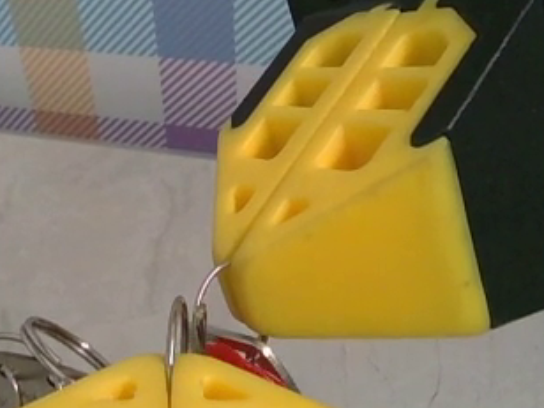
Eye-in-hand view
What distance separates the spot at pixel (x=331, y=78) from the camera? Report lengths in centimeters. Approximately 13.3 cm.
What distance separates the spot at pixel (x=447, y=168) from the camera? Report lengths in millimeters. Maybe 106 mm.
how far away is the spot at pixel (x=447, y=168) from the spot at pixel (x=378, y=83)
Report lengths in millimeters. About 25 mm apart.
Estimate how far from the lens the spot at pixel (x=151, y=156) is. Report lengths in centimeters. It's about 73.0 cm away.
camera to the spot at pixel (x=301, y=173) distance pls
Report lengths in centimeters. Close to 11.8 cm.
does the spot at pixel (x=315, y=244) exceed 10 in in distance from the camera Nope.
